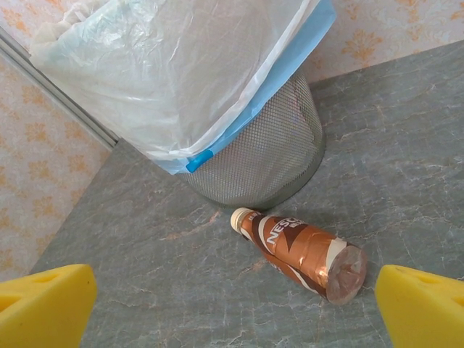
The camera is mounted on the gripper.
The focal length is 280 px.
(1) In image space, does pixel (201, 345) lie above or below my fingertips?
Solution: Below.
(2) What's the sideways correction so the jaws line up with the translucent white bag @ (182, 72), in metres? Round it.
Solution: Left by 0.04 metres.
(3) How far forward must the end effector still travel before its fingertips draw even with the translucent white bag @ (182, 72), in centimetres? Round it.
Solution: 15 centimetres.
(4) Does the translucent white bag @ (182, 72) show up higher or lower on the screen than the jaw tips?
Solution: Higher.
